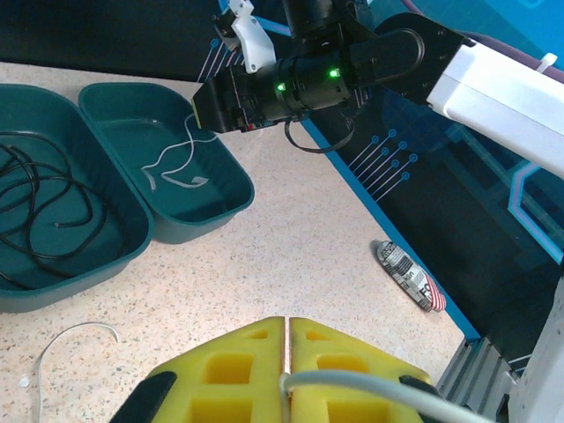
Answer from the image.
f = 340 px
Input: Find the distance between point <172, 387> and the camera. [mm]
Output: ~59 mm.
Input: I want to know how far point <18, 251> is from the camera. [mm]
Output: ~333 mm.
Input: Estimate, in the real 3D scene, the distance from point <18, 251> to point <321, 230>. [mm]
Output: ~440 mm.
